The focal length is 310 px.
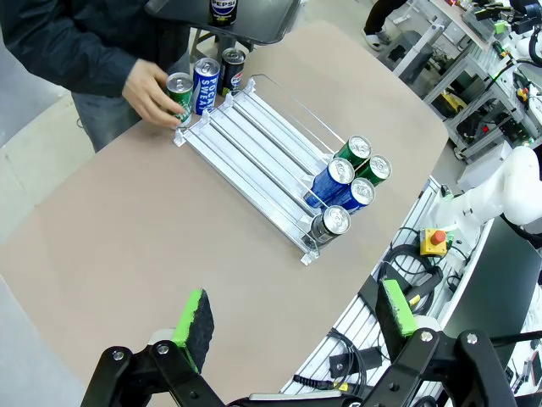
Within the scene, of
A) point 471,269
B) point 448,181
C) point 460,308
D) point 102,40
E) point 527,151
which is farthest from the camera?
point 448,181

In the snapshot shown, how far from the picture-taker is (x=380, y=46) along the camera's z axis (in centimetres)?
235.3

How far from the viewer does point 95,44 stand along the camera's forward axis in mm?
441

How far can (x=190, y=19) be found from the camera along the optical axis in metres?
0.483

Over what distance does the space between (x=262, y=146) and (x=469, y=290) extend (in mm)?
775

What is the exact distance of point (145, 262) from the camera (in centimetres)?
53.0

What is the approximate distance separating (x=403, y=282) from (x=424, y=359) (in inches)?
32.35

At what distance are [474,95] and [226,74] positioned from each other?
7.747 ft

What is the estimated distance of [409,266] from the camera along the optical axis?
848mm

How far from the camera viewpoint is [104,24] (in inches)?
17.70

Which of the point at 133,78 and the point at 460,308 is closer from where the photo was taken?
the point at 133,78

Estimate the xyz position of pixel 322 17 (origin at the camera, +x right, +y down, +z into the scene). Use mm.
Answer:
(461, -1695, 2348)

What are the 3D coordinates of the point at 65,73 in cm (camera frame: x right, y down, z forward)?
(-37.5, -24.6, 43.4)

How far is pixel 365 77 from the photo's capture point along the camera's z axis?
2.825 feet

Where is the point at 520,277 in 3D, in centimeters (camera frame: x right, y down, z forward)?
(99.1, 27.7, 90.4)

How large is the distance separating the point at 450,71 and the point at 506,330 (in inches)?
64.50

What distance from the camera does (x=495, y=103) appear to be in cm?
193.2

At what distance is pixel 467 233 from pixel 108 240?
965 mm

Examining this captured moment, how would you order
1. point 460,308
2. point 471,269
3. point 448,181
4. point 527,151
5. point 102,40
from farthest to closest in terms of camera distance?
1. point 448,181
2. point 471,269
3. point 460,308
4. point 527,151
5. point 102,40

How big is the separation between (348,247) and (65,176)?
1447mm

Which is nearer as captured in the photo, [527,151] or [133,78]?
[133,78]

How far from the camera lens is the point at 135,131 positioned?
23.81 inches

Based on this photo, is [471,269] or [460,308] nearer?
[460,308]
